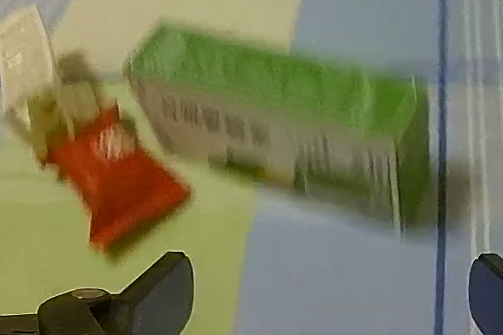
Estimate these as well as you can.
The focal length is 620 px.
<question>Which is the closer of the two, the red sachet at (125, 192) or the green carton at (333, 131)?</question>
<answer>The green carton.</answer>
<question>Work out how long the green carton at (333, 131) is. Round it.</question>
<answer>12 cm.</answer>
